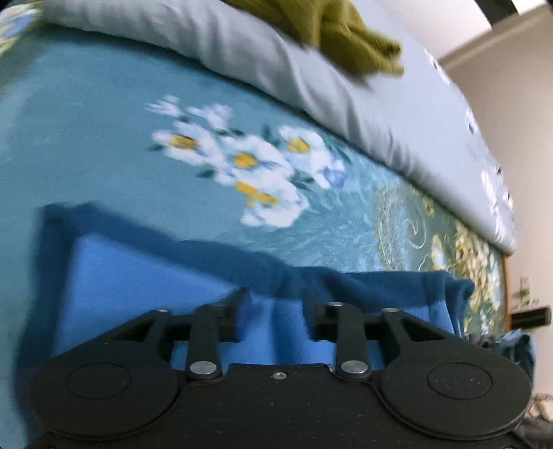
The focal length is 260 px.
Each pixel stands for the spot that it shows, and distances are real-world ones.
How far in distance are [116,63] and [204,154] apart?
0.522ft

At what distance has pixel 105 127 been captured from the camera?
185 millimetres

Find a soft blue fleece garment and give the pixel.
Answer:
(138, 276)

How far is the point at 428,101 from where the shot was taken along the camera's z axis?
52.8 cm

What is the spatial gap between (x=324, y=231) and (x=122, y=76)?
0.285 m

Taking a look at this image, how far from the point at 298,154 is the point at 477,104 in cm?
292.0

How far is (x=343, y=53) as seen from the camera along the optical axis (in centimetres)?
30.6

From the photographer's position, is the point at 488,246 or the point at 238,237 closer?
the point at 238,237

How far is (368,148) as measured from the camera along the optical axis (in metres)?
0.348

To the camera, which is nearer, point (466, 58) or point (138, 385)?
point (138, 385)

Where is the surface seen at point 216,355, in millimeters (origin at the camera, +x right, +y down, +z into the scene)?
(-18, 35, 66)

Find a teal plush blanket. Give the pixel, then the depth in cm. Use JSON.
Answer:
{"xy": [86, 138], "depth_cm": 17.3}

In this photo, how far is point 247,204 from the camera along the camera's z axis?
24.6 cm

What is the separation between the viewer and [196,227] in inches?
8.38

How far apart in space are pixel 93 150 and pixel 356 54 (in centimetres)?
34.8

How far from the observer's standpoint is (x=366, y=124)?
1.066 feet

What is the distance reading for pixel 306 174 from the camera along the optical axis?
29.5 cm

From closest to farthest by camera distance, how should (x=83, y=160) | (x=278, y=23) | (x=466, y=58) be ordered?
1. (x=83, y=160)
2. (x=278, y=23)
3. (x=466, y=58)

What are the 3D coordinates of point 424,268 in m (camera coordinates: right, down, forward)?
(0.241, 0.064, 0.382)
